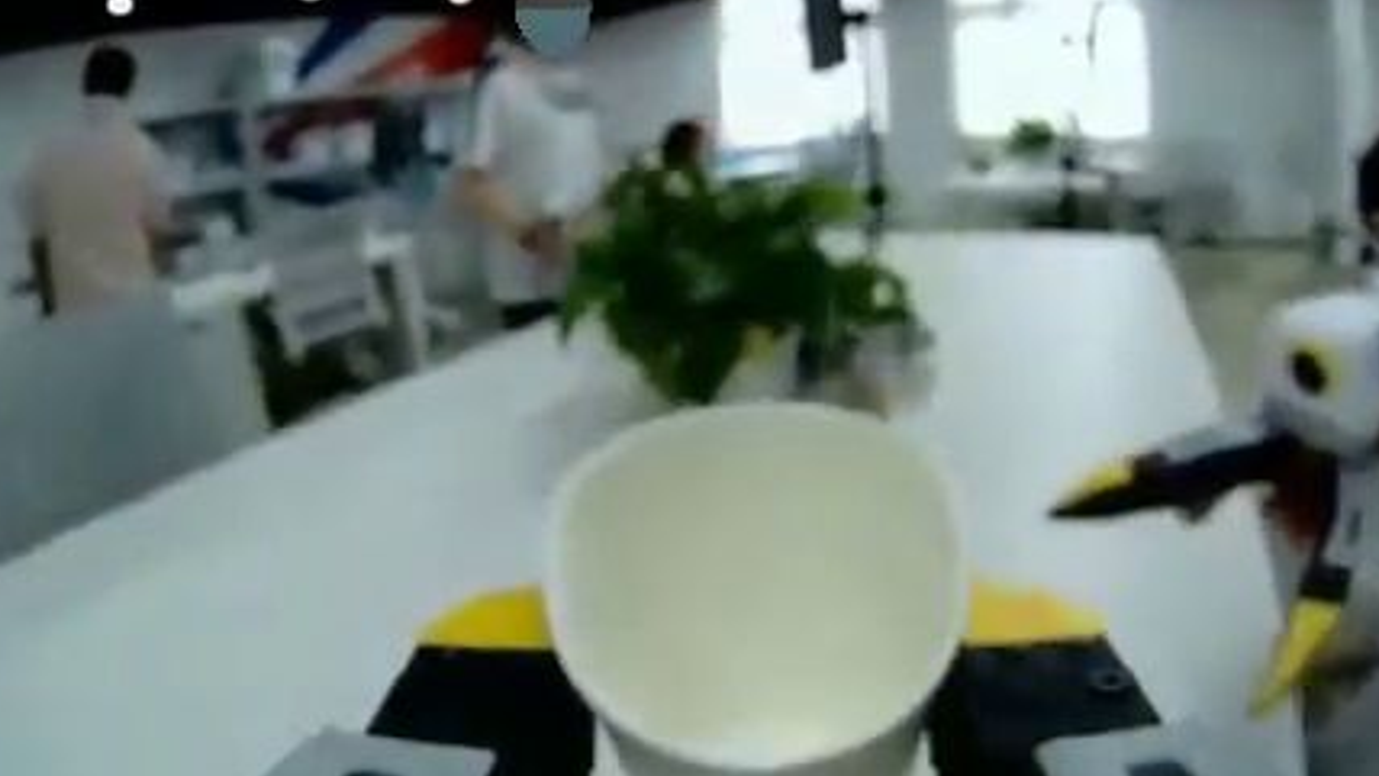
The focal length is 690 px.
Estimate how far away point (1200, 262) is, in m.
3.917
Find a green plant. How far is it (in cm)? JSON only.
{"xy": [703, 272], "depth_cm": 65.7}
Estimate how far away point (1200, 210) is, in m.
4.358
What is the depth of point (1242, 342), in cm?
253.4
